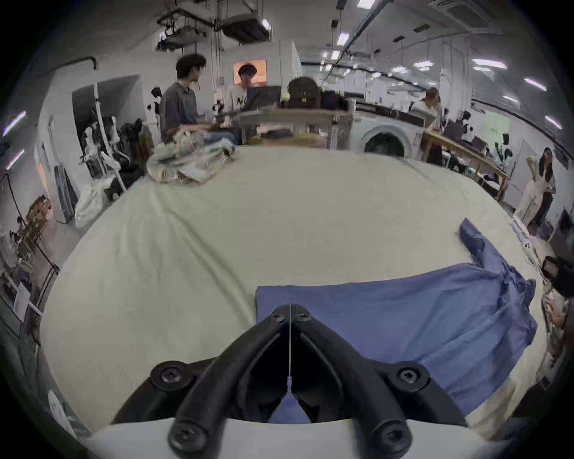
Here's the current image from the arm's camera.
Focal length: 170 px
Point x=368, y=261 or point x=278, y=117: which one is farther away from the camera? Answer: point x=278, y=117
Depth-wise, which is further back, point x=363, y=244 or point x=272, y=112? Answer: point x=272, y=112
Please determine how far apart point x=272, y=112 and point x=419, y=214 are. I need it in centimeters. Just the number. Answer: 108.6
does point x=247, y=110 sit closer to the lens than point x=419, y=214 does Answer: no
i need the depth for point x=225, y=198
I need it in centimeters. Just the number. Answer: 38.4
